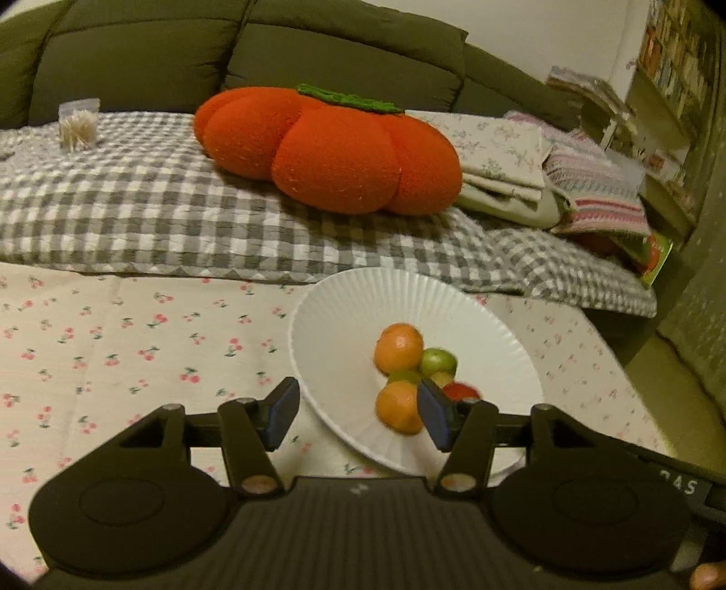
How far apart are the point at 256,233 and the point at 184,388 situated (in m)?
0.164

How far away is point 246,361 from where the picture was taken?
0.239 m

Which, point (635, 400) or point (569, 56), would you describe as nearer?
point (635, 400)

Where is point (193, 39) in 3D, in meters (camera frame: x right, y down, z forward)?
(-0.381, -0.614, 0.524)

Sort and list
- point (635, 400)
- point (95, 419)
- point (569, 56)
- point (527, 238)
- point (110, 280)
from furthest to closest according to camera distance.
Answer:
point (569, 56) → point (527, 238) → point (635, 400) → point (110, 280) → point (95, 419)

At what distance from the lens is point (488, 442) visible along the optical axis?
7.6 cm

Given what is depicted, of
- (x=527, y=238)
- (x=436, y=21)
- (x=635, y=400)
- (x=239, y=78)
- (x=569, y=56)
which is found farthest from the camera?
(x=569, y=56)

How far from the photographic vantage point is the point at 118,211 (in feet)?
0.846

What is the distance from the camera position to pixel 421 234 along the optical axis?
0.396 m

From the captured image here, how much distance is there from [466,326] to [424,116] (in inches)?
21.75

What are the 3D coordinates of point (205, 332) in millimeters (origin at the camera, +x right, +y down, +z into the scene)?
(-122, 22, 249)

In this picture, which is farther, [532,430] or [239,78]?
[239,78]

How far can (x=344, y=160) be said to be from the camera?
0.295 meters

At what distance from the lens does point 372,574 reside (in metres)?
0.039

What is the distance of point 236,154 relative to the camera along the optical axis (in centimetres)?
29.5

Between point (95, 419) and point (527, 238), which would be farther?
point (527, 238)

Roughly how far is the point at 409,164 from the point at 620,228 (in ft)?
1.704

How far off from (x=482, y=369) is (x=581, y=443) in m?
0.222

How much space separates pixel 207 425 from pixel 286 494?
45 mm

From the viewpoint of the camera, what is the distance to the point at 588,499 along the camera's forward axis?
1.82 inches

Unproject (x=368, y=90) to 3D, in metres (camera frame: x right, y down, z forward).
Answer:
(0.023, -0.505, 0.681)

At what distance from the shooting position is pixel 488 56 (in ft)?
2.479

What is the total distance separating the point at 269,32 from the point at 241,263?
68.7cm
